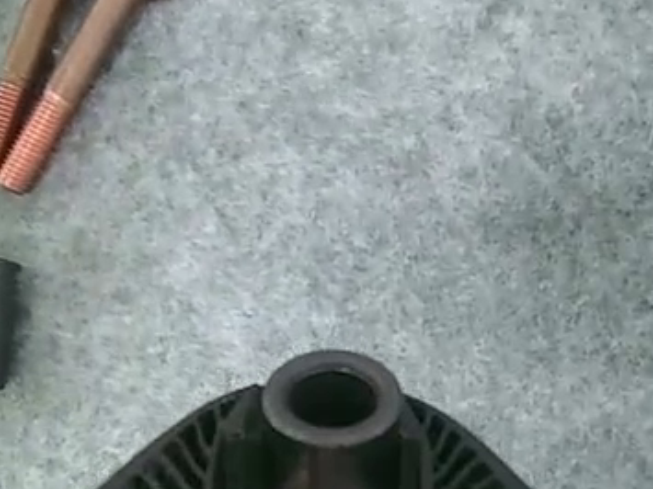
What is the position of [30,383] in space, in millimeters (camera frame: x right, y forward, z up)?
(-79, 228, -38)

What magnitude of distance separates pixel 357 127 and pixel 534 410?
3.32 inches

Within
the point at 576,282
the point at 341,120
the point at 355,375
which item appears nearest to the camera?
the point at 355,375

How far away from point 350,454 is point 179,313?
0.120 m

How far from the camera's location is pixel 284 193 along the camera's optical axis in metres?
0.219

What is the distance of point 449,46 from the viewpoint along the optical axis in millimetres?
213

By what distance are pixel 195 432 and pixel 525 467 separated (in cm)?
10.5

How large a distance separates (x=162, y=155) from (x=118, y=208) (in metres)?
0.019

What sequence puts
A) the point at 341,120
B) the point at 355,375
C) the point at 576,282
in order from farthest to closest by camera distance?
the point at 341,120, the point at 576,282, the point at 355,375

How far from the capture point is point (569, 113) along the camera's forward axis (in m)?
0.203

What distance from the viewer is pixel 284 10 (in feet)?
0.741

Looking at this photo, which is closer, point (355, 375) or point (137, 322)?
point (355, 375)

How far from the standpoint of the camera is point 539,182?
7.98 inches

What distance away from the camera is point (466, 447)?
0.367ft

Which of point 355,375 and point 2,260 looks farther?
point 2,260

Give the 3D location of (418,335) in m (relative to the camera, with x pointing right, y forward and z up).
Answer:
(0.023, 0.205, -0.023)

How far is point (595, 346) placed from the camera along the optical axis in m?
0.194

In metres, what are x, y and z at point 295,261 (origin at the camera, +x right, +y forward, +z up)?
(-0.008, 0.215, -0.005)

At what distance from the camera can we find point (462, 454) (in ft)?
0.366

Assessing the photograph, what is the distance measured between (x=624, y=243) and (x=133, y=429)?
13.4 cm

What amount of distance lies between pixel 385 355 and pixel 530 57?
0.083m

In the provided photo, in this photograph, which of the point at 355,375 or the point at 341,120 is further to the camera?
the point at 341,120

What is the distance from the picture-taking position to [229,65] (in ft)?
0.746
